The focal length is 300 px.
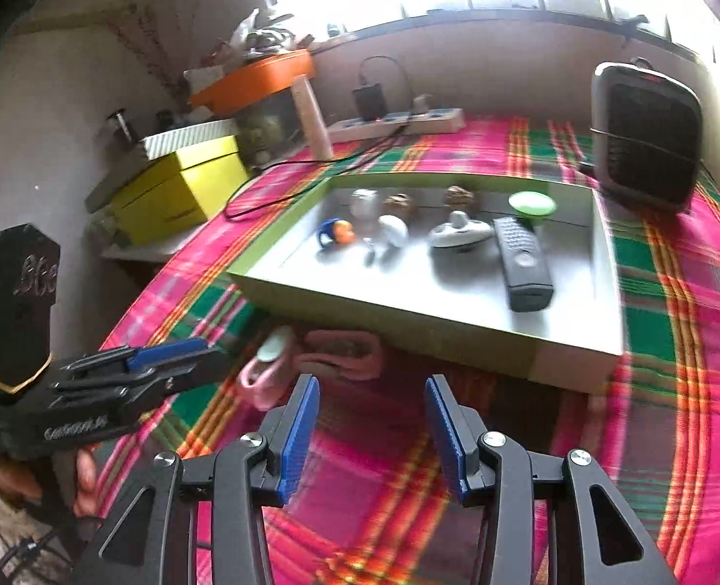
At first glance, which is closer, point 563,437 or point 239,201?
point 563,437

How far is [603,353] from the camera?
89 mm

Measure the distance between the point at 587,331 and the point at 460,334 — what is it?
80mm

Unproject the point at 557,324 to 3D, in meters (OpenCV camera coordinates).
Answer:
(0.108, 0.016, 0.139)

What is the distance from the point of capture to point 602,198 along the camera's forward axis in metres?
0.202

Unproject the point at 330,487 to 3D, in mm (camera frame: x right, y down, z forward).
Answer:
(-14, 91, 119)

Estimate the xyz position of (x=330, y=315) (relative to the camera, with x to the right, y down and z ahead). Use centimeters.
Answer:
(-1.7, 1.3, 17.0)

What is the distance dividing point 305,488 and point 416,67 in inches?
25.99

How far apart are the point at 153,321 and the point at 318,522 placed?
0.278m

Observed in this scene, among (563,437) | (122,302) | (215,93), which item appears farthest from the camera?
(122,302)

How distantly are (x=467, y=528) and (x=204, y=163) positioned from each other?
0.534 metres

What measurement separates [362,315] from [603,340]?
12.7 cm

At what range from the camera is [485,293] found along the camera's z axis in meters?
0.170

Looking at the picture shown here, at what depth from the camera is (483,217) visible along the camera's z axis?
22.1 centimetres

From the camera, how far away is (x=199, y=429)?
161 mm

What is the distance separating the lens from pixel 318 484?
0.122m

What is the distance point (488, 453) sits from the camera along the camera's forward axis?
0.068 m

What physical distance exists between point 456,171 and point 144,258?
0.560 meters

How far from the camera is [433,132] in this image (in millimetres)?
406

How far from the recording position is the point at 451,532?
0.090m

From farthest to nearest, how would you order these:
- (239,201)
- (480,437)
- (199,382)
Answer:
1. (239,201)
2. (199,382)
3. (480,437)

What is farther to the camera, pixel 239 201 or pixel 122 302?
pixel 122 302

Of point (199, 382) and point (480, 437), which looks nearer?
point (480, 437)
